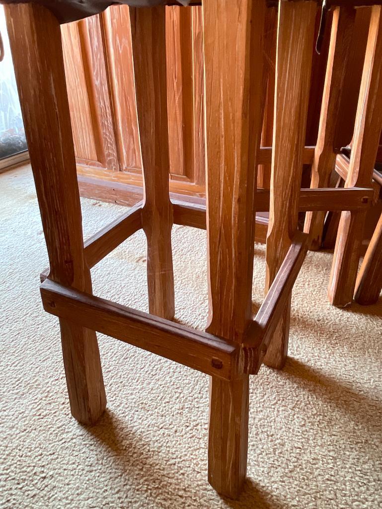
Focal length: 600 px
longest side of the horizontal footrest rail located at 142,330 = 0.35 m
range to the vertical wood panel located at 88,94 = 1.83 m
